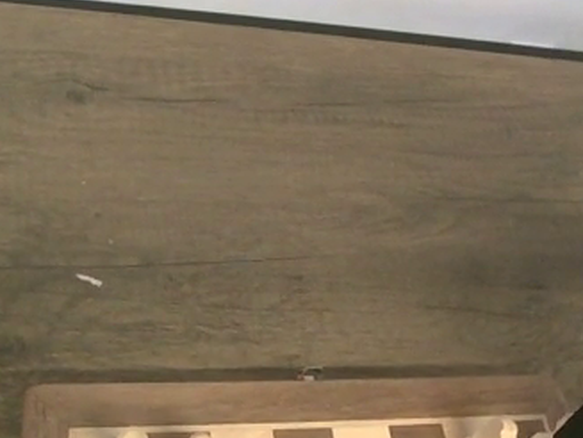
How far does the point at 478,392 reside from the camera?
381 millimetres

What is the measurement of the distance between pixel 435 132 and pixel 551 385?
22.2 cm

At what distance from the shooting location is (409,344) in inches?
16.49

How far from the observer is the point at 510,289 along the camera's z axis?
18.48 inches

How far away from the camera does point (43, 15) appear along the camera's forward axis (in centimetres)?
50.4

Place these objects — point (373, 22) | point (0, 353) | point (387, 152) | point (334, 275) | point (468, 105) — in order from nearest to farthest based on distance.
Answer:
point (0, 353), point (334, 275), point (387, 152), point (468, 105), point (373, 22)

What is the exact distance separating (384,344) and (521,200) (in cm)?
18.5

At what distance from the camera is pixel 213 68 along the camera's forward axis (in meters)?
0.52

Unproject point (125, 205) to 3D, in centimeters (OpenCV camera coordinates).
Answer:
(-10.1, -0.8, 42.1)

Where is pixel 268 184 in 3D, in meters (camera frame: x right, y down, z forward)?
(-0.016, -0.023, 0.465)

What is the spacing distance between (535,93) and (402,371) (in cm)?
32.5

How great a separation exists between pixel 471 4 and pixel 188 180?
34.8 centimetres

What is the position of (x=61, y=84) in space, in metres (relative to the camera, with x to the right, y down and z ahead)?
(-0.155, -0.090, 0.467)

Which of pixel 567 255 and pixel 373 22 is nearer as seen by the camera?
pixel 567 255

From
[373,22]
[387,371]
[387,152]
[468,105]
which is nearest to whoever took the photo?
[387,371]

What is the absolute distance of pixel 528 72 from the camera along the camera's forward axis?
0.64 metres

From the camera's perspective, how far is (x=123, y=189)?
16.86 inches

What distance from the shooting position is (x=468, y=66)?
2.016ft

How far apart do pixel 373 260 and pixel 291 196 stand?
68mm

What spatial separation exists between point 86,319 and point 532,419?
0.810ft

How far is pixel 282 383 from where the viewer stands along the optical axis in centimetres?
35.1

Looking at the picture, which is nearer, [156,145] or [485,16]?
[156,145]

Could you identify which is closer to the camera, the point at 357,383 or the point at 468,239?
the point at 357,383
